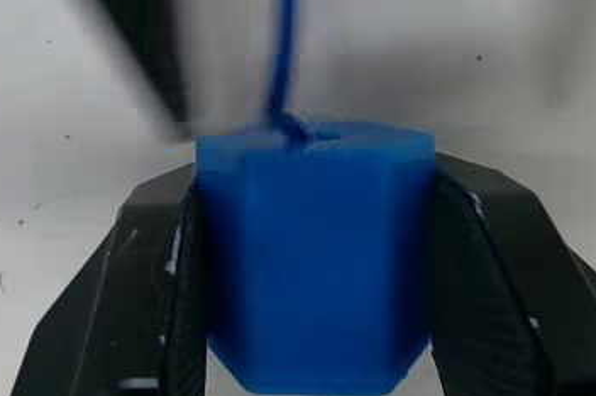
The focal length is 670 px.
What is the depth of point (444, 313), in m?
0.080
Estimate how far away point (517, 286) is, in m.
0.064
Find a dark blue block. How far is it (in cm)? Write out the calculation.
Location: (315, 283)
Endpoints: (209, 259), (425, 259)
Apparent size = 425 − 209 = 216 px
Physical size ≈ 2.8 cm
Depth = focal length × physical size ÷ apparent size = 670 × 2.8 ÷ 216 = 8.7 cm
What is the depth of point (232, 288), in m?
0.083
